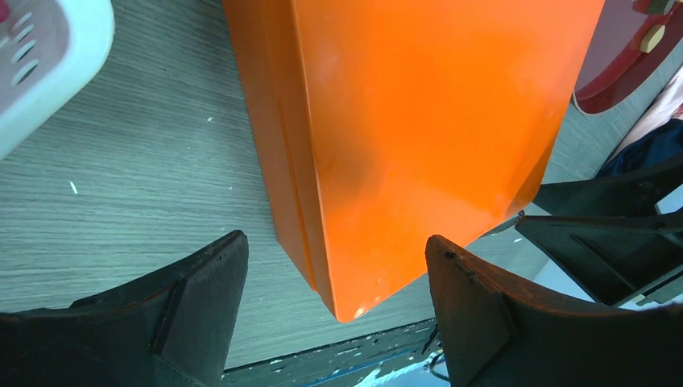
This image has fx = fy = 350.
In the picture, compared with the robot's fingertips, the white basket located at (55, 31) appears higher.
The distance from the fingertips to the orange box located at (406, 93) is 2.6 inches.
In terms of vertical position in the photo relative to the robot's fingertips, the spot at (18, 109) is further up.
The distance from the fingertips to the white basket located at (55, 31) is 4.3 inches.
